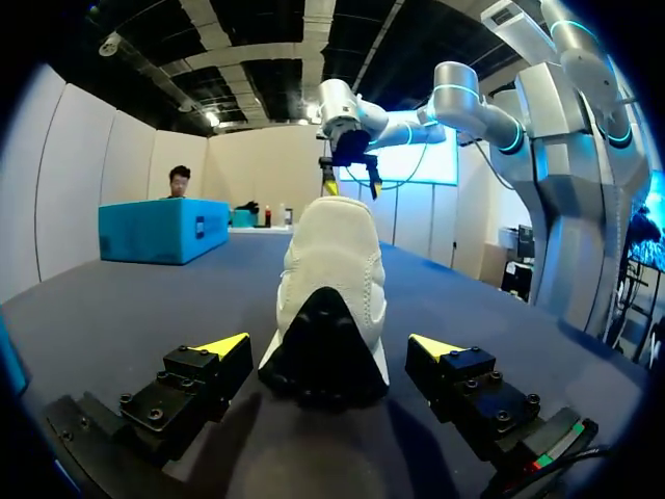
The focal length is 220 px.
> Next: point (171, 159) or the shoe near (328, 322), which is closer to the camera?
The shoe near (328, 322).
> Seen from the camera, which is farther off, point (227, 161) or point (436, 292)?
Point (227, 161).
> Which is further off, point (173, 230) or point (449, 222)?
Point (449, 222).
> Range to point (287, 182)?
233.4cm.
